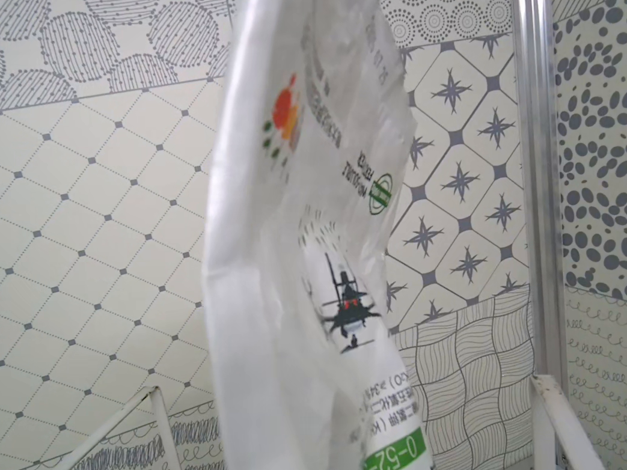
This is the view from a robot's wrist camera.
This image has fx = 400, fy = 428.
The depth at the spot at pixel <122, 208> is 423 mm.
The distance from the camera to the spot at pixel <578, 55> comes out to 540 mm.
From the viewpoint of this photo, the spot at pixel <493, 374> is 629 mm away.
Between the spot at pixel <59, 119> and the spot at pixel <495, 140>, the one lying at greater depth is the spot at pixel <495, 140>.
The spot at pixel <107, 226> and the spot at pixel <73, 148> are 79 mm apart.
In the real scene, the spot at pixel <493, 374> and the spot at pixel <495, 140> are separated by 329 mm, point to point.
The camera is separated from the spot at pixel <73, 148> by 403 mm.
